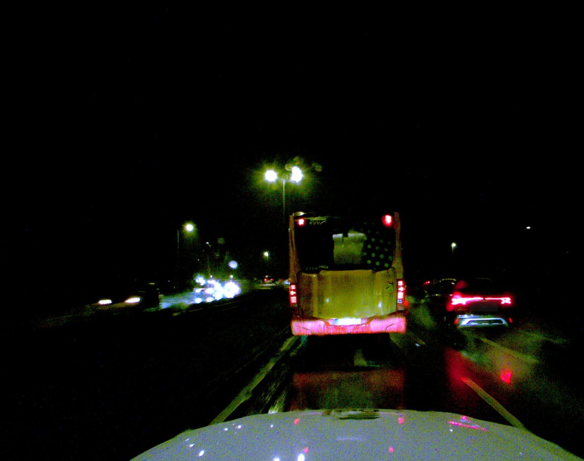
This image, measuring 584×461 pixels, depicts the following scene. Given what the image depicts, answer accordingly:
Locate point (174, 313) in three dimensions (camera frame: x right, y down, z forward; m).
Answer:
(-2.62, 1.85, 8.08)

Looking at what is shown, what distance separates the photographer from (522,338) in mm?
4315

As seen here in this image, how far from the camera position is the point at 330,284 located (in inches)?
281

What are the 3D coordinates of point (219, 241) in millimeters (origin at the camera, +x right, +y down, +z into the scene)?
(-12920, 2105, 65865)

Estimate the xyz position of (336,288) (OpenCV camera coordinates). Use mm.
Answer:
(916, 1177, 7108)

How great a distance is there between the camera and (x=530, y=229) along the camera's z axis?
2782 cm

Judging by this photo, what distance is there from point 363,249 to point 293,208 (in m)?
1.71

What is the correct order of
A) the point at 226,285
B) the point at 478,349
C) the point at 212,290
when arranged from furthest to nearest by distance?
the point at 226,285
the point at 212,290
the point at 478,349

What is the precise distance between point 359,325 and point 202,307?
5.08 meters

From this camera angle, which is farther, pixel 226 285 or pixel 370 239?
pixel 226 285

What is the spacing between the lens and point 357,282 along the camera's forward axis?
708cm

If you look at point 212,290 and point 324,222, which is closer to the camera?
point 324,222

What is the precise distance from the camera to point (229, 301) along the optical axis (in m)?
12.5

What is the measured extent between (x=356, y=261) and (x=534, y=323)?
3.56 m

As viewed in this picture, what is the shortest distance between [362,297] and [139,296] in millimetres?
16609

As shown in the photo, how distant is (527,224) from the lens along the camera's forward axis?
2823cm

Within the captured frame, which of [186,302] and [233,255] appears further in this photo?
[233,255]

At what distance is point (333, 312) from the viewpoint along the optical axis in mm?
7029

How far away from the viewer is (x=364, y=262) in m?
7.11

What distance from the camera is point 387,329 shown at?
6849 millimetres

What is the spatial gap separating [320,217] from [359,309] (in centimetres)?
207

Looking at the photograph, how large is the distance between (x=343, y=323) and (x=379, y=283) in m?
1.13

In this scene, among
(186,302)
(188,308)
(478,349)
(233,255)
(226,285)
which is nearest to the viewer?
(478,349)
